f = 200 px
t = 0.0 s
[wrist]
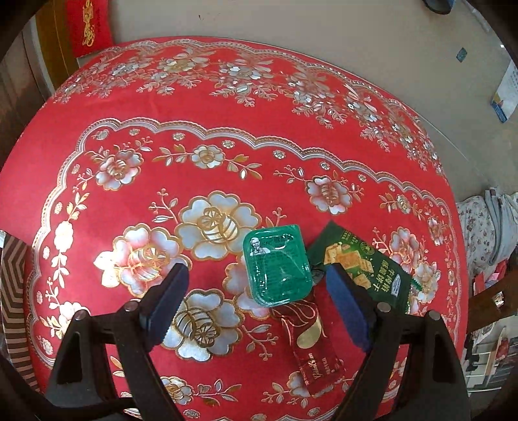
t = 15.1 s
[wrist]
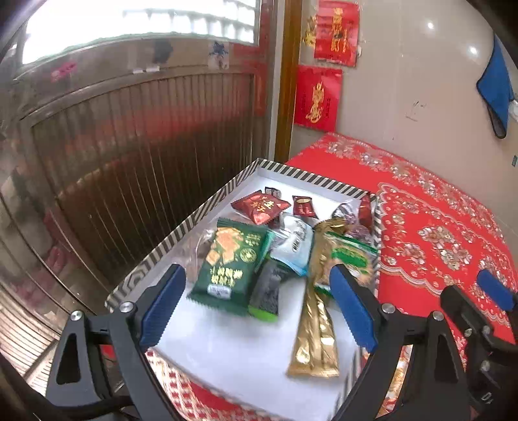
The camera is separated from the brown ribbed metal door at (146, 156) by fourteen inches.
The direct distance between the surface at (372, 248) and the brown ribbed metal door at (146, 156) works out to seventeen inches.
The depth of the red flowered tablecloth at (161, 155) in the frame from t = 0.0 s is six inches.
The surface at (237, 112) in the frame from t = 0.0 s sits eight inches from the camera.
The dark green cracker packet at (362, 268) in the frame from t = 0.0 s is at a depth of five inches.
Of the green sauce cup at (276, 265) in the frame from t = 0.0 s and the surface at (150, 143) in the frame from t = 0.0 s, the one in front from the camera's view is the green sauce cup at (276, 265) in the frame from t = 0.0 s.
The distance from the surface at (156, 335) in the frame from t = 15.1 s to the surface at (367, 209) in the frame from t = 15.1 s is eleven inches.
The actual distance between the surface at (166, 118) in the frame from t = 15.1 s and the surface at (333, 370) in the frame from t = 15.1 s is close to nineteen inches.
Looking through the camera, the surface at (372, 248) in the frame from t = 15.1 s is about eight inches away.
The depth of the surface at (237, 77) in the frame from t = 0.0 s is nine inches.
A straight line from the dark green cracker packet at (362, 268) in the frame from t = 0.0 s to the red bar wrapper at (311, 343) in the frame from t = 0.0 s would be three inches long.
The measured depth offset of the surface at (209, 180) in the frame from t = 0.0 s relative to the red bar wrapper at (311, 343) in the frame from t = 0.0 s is two inches.
